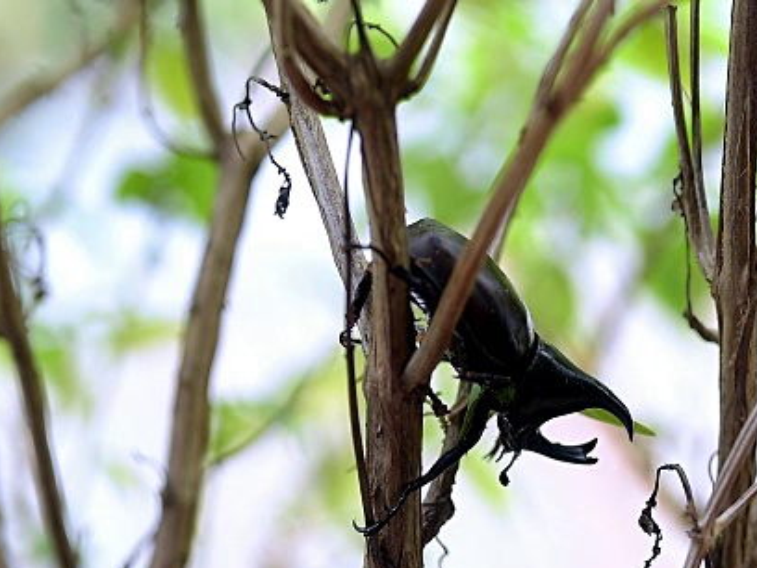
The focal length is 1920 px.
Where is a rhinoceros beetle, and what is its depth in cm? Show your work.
Pixel: (498, 361)
Opposite edges: (416, 223), (561, 461)
Size in the image = sqrt((561 - 416)^2 + (461 - 223)^2) = 279 px
Physical size ≈ 4.9 cm
Distance = focal length * physical size / size in the image = 1920 * 4.9 / 279 = 33.7 cm
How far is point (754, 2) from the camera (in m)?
0.36
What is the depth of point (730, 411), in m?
0.40
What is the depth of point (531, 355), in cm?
34.0
